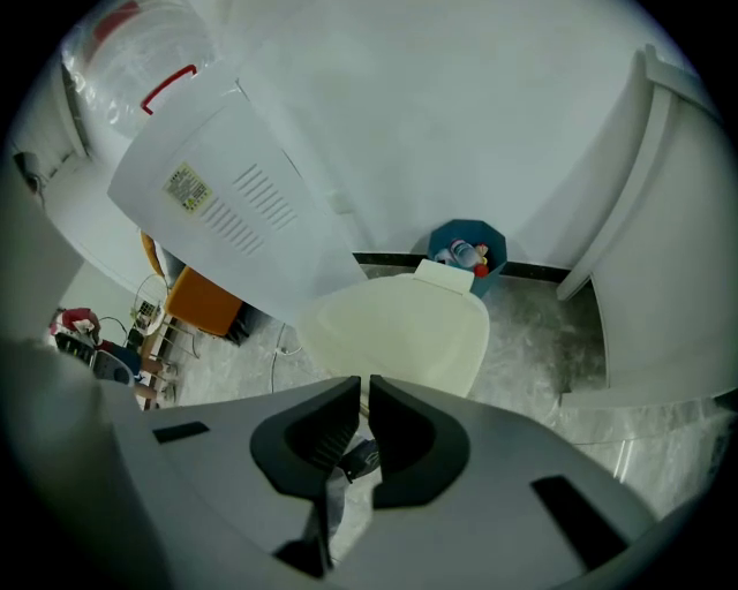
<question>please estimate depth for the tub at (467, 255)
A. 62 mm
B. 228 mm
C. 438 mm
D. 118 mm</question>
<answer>C</answer>
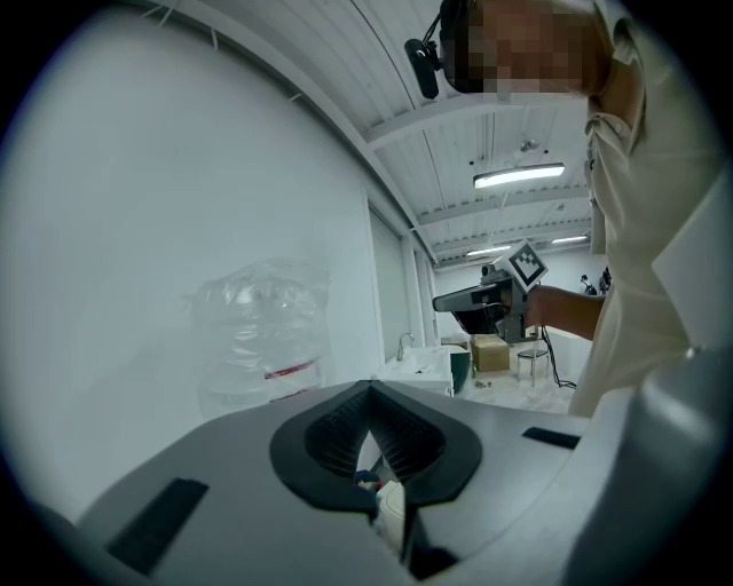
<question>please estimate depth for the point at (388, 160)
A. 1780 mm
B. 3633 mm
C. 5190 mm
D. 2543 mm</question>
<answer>A</answer>
